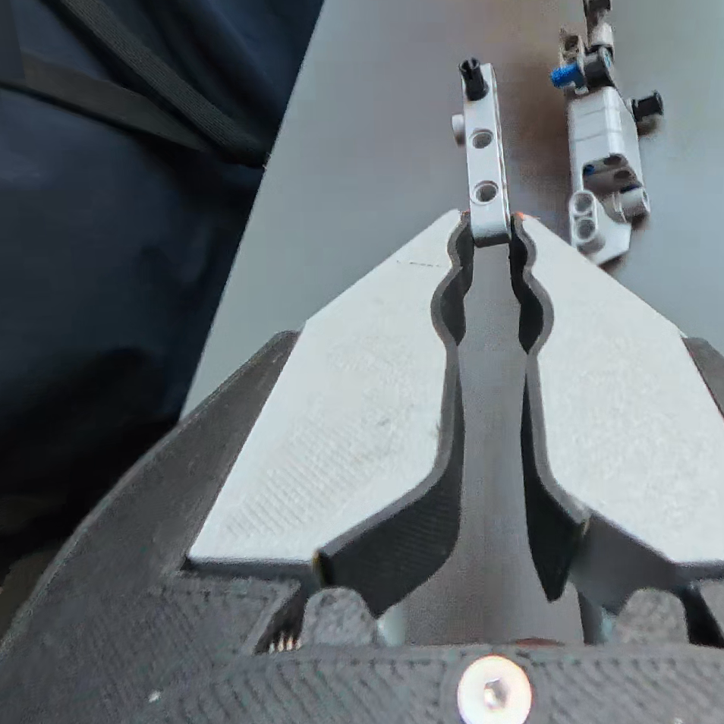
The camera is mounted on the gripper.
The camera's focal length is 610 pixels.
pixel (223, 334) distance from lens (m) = 0.240
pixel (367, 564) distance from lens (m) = 0.072
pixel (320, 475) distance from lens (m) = 0.078
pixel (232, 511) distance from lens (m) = 0.076
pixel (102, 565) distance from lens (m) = 0.074
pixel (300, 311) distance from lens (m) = 0.223
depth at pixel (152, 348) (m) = 0.286
